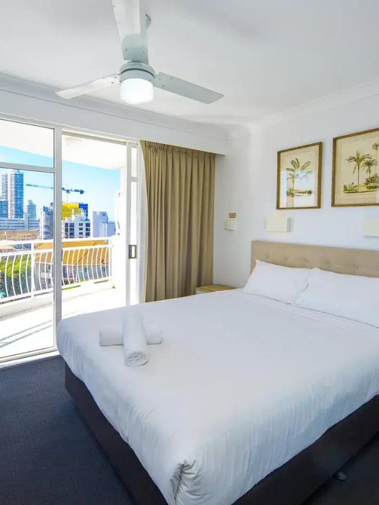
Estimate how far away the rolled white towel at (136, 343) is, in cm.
177.8
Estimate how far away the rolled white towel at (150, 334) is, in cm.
198.9
